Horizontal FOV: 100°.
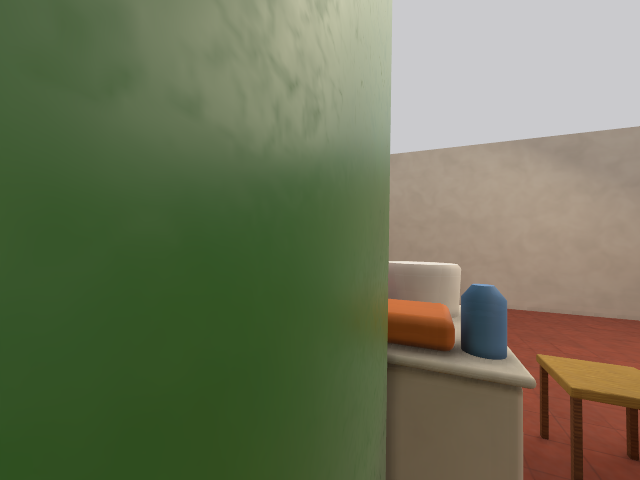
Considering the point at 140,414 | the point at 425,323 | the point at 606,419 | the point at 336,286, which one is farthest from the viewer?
the point at 606,419

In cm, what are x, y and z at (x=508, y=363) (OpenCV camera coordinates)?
(51.0, 33.4, 72.2)

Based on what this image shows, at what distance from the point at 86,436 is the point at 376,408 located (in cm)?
63.9

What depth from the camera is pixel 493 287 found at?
0.783m

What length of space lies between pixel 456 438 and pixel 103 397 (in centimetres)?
88.9

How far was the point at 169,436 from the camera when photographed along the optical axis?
0.123 m

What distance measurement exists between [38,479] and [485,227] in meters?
6.403

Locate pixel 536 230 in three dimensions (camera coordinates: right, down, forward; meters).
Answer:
(4.163, -0.183, 5.126)

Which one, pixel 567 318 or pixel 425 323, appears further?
pixel 567 318

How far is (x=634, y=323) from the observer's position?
4321mm

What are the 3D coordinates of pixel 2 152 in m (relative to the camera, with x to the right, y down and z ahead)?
(-0.089, -0.024, 0.074)

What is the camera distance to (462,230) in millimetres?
5609

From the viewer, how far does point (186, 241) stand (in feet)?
0.429

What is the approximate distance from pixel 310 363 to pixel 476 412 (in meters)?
0.679

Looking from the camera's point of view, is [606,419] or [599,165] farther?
[599,165]

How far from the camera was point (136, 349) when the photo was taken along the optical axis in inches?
4.29

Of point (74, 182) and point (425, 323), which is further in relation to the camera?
point (425, 323)

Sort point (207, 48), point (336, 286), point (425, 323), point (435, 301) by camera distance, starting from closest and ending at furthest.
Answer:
point (207, 48) → point (336, 286) → point (425, 323) → point (435, 301)

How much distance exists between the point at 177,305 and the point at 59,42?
0.104 meters

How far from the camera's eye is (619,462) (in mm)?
1395

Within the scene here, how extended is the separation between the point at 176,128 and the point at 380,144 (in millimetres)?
572

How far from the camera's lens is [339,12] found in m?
0.343

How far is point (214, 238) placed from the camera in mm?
148
